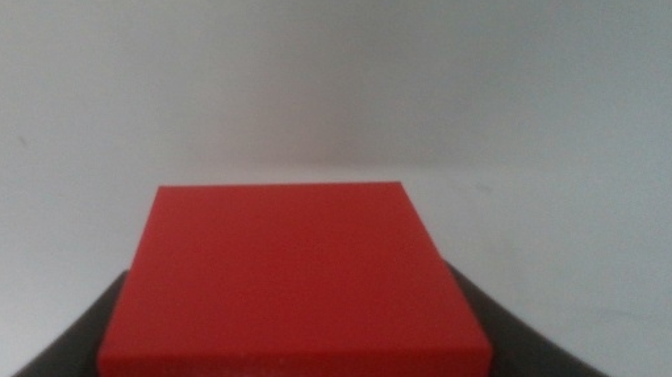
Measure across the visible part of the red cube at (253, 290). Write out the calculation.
True span ~ 5.4 cm
Endpoints: (122, 290), (459, 290)
Span in the image = 459 - 122 = 337 px
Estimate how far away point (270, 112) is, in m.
0.146
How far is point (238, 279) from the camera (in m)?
0.087
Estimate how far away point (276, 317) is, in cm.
8.0
